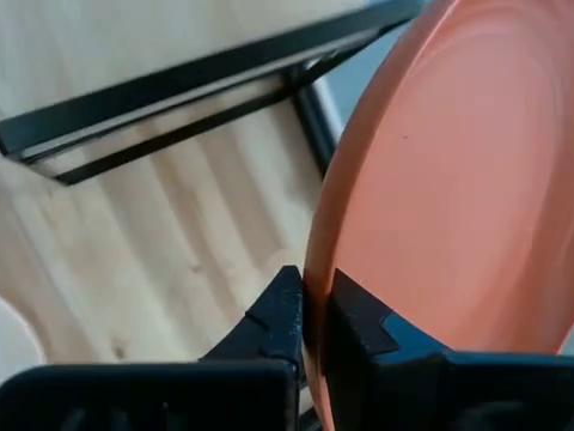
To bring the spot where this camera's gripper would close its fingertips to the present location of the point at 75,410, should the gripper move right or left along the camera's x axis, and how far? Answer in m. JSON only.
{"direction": "left", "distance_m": 0.026}

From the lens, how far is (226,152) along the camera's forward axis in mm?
342

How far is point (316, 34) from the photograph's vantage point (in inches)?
6.82

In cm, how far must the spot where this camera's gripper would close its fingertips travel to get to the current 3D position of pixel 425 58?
7.3

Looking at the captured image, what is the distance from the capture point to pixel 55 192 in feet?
0.93

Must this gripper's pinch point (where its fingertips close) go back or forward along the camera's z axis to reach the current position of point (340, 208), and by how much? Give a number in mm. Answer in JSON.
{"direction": "back", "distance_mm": 20}

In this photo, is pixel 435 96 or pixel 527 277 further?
pixel 527 277

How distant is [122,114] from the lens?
0.14m

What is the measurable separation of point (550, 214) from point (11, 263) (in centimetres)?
33.5

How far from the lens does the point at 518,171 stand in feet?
0.52

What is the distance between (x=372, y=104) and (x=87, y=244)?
0.886 ft

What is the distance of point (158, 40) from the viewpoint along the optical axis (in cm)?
31.5

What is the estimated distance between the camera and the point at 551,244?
0.602 feet

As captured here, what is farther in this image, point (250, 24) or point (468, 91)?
point (250, 24)

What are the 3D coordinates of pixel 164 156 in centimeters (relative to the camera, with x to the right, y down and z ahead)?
(-10.2, -4.9, 31.9)

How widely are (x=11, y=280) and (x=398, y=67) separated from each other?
11.83 inches

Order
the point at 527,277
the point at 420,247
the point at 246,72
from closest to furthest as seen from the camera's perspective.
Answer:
1. the point at 420,247
2. the point at 246,72
3. the point at 527,277

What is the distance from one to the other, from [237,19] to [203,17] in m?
0.03

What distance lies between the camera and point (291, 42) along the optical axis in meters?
0.17

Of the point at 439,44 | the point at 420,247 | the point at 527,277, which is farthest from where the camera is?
the point at 527,277

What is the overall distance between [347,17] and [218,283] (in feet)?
0.78

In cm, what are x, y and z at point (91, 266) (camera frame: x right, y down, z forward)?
(-15.3, 4.0, 29.6)

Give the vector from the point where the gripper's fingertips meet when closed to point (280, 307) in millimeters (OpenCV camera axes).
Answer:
(-8, 0, -31)

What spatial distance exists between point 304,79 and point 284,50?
194mm

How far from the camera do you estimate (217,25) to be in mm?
336

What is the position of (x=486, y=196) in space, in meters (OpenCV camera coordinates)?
(0.076, -0.007, 0.151)

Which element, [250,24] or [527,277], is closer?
[527,277]
